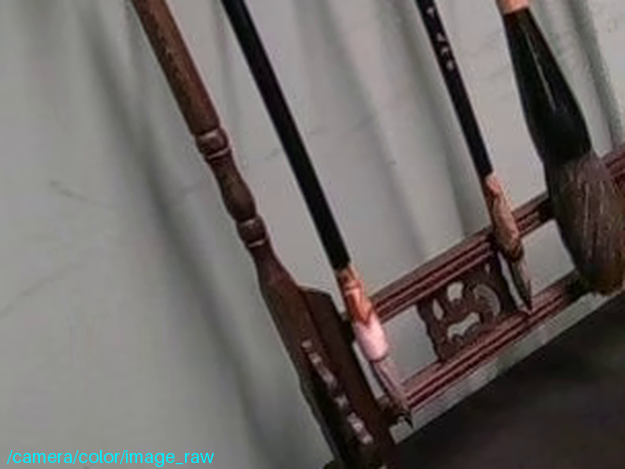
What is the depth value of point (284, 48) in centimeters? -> Approx. 47.5 cm
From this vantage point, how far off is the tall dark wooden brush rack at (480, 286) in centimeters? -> Approx. 43.6 cm
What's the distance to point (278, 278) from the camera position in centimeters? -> Approx. 38.3 cm
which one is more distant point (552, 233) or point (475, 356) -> Point (552, 233)
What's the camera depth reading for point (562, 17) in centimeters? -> Approx. 53.3 cm
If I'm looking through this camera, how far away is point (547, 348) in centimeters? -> Approx. 52.4 cm
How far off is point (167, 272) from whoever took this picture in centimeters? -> Approx. 47.8 cm
